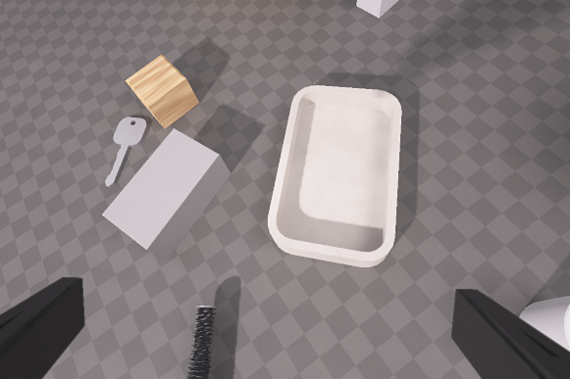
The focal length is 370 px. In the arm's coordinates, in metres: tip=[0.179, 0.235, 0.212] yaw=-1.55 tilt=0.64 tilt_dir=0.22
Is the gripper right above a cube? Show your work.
Cube: pixel (163, 90)
Spot straight below the gripper: (300, 325)
Offset right in the image ≈ -0.085 m
Offset up in the image ≈ 0.138 m
Image right, in the arm's axes = (cos(yaw), sin(yaw)) = (cos(-1.55), sin(-1.55)) = (0.021, -1.000)
Image up, in the arm's axes = (-sin(yaw), cos(yaw)) = (1.000, 0.021)
Move = offset right × image right + offset up × image up = -0.085 × (0.021, -1.000) + 0.138 × (1.000, 0.021) = (0.136, 0.088) m
Target = tip + move = (0.179, 0.235) + (0.136, 0.088) = (0.315, 0.323) m
Length of the move = √(0.136² + 0.088²) = 0.162 m
Lined up (within 0.02 m)? 0.162 ≥ 0.02, so no
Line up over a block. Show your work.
Block: pixel (168, 194)
Spot straight below the gripper: (300, 325)
Offset right in the image ≈ -0.072 m
Offset up in the image ≈ 0.066 m
Image right, in the arm's axes = (cos(yaw), sin(yaw)) = (cos(-1.55), sin(-1.55)) = (0.021, -1.000)
Image up, in the arm's axes = (-sin(yaw), cos(yaw)) = (1.000, 0.021)
Move = offset right × image right + offset up × image up = -0.072 × (0.021, -1.000) + 0.066 × (1.000, 0.021) = (0.064, 0.073) m
Target = tip + move = (0.179, 0.235) + (0.064, 0.073) = (0.243, 0.308) m
Length of the move = √(0.064² + 0.073²) = 0.097 m
Lined up already (within 0.02 m)? 0.097 ≥ 0.02, so no
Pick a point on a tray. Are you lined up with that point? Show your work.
Tray: pixel (338, 176)
Spot straight below the gripper: (300, 325)
Offset right in the image ≈ 0.026 m
Offset up in the image ≈ 0.083 m
Image right, in the arm's axes = (cos(yaw), sin(yaw)) = (cos(-1.55), sin(-1.55)) = (0.021, -1.000)
Image up, in the arm's axes = (-sin(yaw), cos(yaw)) = (1.000, 0.021)
Move = offset right × image right + offset up × image up = 0.026 × (0.021, -1.000) + 0.083 × (1.000, 0.021) = (0.084, -0.024) m
Target = tip + move = (0.179, 0.235) + (0.084, -0.024) = (0.263, 0.211) m
Length of the move = √(0.084² + (-0.024)²) = 0.087 m
Lined up (within 0.02 m)? 0.087 ≥ 0.02, so no
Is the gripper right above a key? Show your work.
Key: pixel (127, 140)
Spot straight below the gripper: (300, 325)
Offset right in the image ≈ -0.122 m
Offset up in the image ≈ 0.118 m
Image right, in the arm's axes = (cos(yaw), sin(yaw)) = (cos(-1.55), sin(-1.55)) = (0.021, -1.000)
Image up, in the arm's axes = (-sin(yaw), cos(yaw)) = (1.000, 0.021)
Move = offset right × image right + offset up × image up = -0.122 × (0.021, -1.000) + 0.118 × (1.000, 0.021) = (0.115, 0.124) m
Target = tip + move = (0.179, 0.235) + (0.115, 0.124) = (0.294, 0.359) m
Length of the move = √(0.115² + 0.124²) = 0.169 m
Lined up (within 0.02 m)? 0.169 ≥ 0.02, so no
